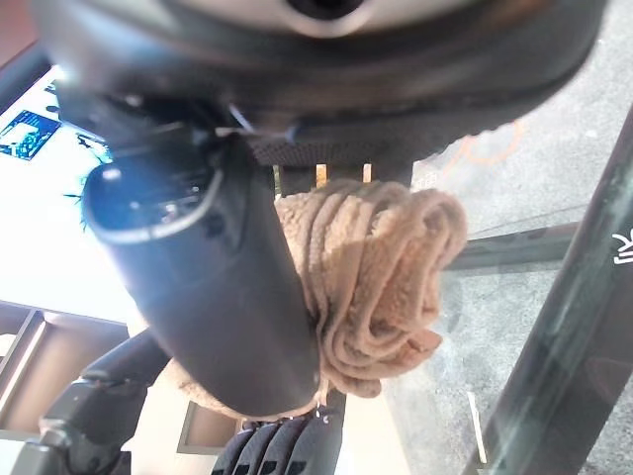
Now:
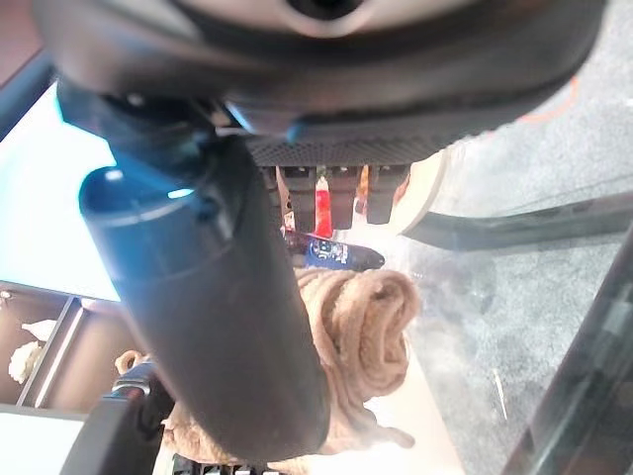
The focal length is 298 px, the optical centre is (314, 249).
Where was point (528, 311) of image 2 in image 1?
[490, 330]
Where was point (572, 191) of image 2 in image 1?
[529, 218]
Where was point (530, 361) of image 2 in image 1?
[492, 380]
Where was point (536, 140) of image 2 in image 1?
[498, 169]
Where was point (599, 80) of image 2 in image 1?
[554, 118]
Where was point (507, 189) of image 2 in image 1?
[472, 214]
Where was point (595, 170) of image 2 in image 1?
[550, 200]
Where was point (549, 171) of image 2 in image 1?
[509, 199]
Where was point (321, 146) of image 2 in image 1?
on the gripper
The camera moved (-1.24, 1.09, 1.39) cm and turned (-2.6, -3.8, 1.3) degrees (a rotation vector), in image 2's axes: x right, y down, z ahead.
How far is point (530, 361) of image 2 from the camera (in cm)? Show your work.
In image 1: (492, 380)
Lens distortion: small
Corrected for the turn = (492, 380) rotated by (2.6, 3.8, -1.3) degrees = (519, 365)
Disparity in x = 519 − 530 = -11 px
Pixels from centre = 519 − 314 = 205 px
Depth = (focal length × move right − pixels from centre × move ahead) / disparity = (298 × (-1.24) − 205 × 1.39) / (-11) = (-369.52 − 284.95) / (-11) = -654.47 / (-11) = 59.5 cm
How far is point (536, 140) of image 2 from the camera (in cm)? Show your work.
In image 1: (498, 169)
Lens distortion: small
Corrected for the turn = (498, 169) rotated by (2.6, 3.8, -1.3) degrees = (527, 146)
Disparity in x = 527 − 536 = -9 px, too small to triangulate
Depth ≈ 70.4 cm
